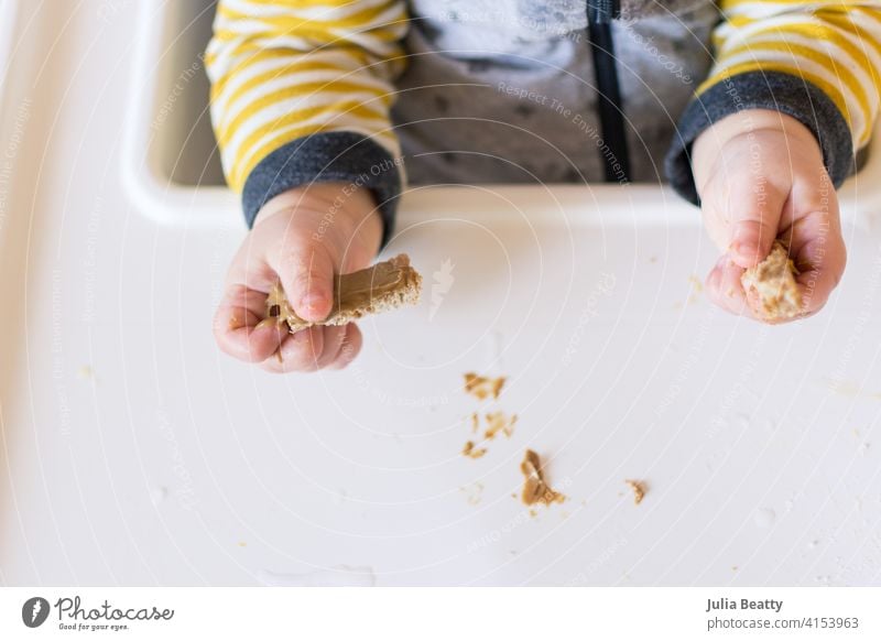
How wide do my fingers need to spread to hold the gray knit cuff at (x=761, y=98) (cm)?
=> That'd be about 6.3 cm.
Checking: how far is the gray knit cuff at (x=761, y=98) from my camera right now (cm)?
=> Roughly 46.0 cm.
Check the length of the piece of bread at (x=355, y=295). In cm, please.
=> Approximately 5.8 cm.
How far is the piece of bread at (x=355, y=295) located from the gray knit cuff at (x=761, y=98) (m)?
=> I'd say 0.177 m.
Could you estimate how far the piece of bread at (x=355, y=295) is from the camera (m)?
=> Around 0.416 m.
